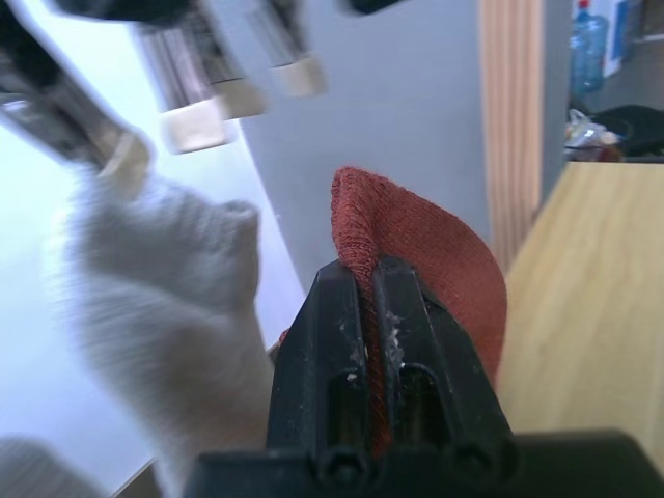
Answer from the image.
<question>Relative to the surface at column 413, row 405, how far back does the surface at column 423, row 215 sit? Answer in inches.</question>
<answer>about 2.3in</answer>
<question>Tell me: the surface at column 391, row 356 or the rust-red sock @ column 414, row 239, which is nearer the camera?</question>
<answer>the surface at column 391, row 356</answer>
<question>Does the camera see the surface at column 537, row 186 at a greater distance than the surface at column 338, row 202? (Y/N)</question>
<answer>Y</answer>
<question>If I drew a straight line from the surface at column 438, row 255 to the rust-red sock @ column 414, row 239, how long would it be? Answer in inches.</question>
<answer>about 0.4in</answer>
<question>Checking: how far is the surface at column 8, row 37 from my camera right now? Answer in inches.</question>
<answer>about 3.8in</answer>
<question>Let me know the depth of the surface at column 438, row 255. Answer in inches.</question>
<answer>about 4.7in</answer>
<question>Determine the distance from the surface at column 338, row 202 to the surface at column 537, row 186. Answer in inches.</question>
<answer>about 12.0in</answer>
